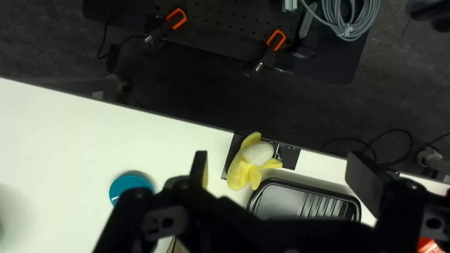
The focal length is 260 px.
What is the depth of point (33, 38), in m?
1.277
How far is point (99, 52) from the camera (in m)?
1.300
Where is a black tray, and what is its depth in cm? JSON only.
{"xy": [281, 200], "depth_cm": 57.6}
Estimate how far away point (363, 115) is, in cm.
133.2
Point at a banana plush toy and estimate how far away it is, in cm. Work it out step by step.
Location: (240, 172)
Endpoints: (226, 183), (272, 145)
Size in the image = sqrt((272 - 226)^2 + (183 - 145)^2) = 60 px
True size ≈ 11.9 cm
Distance from the camera = focal length * true size / size in the image = 260 * 11.9 / 60 = 51.6 cm
